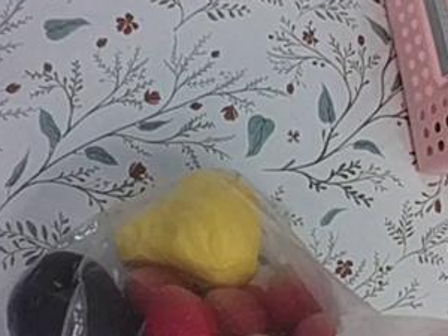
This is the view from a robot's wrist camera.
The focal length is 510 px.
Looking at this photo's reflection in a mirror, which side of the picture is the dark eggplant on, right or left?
right
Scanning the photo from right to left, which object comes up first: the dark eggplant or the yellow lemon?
the yellow lemon
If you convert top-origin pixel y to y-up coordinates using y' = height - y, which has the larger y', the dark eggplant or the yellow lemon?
the yellow lemon
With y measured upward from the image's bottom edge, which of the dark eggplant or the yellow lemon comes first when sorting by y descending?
the yellow lemon
